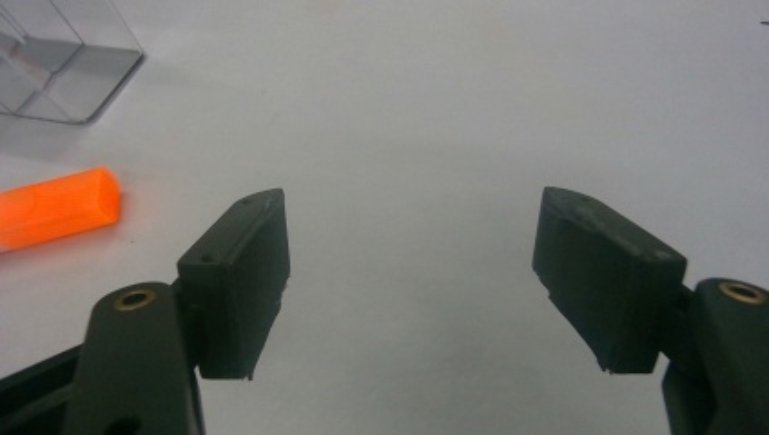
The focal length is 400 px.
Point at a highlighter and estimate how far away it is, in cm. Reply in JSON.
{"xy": [57, 214], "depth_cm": 14.8}
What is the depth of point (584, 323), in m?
0.083
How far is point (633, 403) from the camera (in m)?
0.117
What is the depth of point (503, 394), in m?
0.120
